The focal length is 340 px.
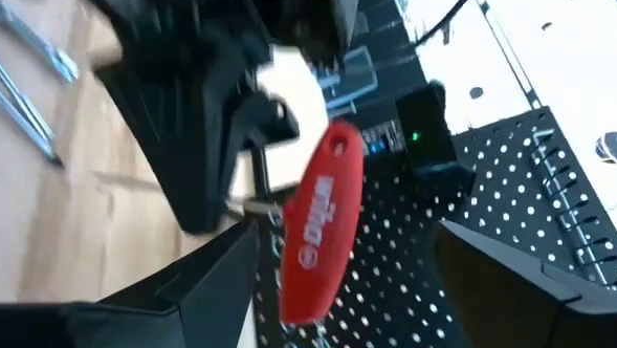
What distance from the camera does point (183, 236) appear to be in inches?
15.00

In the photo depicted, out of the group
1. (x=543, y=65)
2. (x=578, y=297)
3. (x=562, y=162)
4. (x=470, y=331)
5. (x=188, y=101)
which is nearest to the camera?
(x=578, y=297)

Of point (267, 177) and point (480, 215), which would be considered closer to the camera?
point (480, 215)

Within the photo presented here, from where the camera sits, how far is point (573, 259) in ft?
1.063

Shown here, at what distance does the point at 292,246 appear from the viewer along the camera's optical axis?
0.392 feet

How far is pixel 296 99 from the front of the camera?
1.059 m

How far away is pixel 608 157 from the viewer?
2.800 m

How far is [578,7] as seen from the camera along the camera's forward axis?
3242 millimetres

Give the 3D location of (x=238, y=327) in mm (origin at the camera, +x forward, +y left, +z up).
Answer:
(88, 18, -40)

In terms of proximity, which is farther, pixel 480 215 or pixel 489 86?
pixel 489 86

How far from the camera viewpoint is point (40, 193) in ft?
0.816

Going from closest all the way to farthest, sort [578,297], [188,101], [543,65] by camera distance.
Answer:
[578,297] → [188,101] → [543,65]

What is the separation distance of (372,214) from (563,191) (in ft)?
0.654

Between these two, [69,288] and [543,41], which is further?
[543,41]

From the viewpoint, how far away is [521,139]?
377mm

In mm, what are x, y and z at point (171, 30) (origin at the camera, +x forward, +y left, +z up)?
(125, 50, 52)

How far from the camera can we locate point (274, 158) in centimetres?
67.9

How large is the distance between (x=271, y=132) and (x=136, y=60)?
109 mm

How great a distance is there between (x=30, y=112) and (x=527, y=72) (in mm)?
3958

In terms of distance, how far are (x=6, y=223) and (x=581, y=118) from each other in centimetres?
384.7

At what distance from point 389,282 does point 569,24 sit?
408.8 cm

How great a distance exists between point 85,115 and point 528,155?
0.448 meters

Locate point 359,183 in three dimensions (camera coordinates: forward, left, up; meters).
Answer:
(0.125, -0.019, -0.004)
